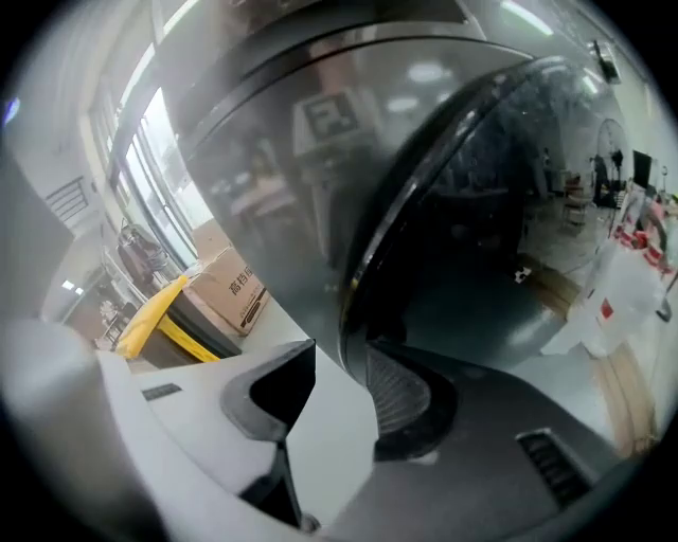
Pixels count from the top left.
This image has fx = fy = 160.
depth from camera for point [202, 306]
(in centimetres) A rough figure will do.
roughly 71 cm
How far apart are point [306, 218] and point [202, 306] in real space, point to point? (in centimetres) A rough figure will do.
roughly 100 cm
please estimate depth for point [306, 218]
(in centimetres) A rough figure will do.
roughly 10 cm
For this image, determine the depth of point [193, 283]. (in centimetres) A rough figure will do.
roughly 65 cm
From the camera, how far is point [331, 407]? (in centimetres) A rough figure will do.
roughly 49 cm
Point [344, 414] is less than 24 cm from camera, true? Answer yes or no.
no
